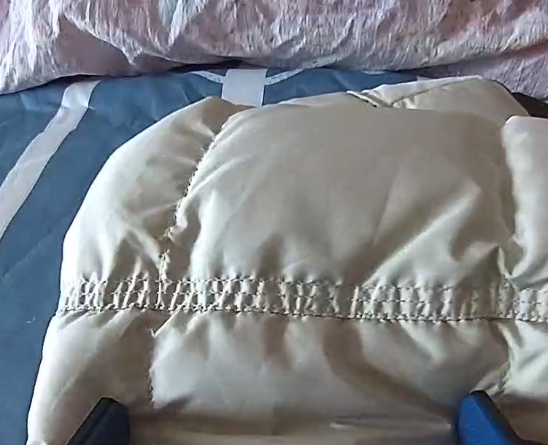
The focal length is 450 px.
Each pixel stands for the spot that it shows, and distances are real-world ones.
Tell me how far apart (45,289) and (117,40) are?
18.5 cm

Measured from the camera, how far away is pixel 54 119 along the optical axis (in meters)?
0.30

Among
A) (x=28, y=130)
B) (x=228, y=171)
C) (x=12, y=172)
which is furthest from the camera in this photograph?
(x=28, y=130)

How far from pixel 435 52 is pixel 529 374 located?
0.767ft

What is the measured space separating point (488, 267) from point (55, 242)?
0.20m

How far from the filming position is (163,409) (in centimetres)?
11.0

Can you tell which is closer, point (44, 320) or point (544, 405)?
point (544, 405)

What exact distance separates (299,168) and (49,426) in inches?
3.99

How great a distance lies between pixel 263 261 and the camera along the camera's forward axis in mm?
117

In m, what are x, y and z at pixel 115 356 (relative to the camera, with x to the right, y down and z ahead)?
(-0.044, 0.036, 0.114)

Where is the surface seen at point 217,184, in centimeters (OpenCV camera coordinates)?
(-1.7, -1.1, 13.0)

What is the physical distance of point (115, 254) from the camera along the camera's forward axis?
4.97 inches

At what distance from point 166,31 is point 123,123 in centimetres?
7.0

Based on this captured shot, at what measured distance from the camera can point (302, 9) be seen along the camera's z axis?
0.27m

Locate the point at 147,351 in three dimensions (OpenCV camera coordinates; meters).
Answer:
(-0.035, 0.034, 0.115)

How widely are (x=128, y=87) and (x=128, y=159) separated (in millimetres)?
189

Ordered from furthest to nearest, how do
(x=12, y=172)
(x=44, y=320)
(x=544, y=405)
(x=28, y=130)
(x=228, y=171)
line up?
(x=28, y=130)
(x=12, y=172)
(x=44, y=320)
(x=228, y=171)
(x=544, y=405)

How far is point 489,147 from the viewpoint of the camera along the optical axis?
0.419 feet

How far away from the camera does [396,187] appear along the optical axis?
0.393ft

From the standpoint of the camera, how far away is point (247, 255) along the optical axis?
4.66 inches

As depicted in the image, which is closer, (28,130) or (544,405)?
(544,405)

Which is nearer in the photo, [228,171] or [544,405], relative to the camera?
[544,405]

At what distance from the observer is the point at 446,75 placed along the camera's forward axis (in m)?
0.29
